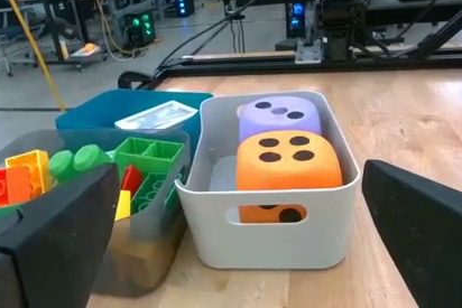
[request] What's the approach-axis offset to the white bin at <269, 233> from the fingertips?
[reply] 126mm
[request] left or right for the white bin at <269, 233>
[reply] right
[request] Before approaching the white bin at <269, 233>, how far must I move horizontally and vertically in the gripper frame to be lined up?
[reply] right: 38mm; down: 123mm
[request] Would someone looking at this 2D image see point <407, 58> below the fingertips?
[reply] no
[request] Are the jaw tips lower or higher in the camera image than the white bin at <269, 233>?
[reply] higher
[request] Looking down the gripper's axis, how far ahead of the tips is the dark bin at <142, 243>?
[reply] 118mm
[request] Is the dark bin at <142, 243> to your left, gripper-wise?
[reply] yes
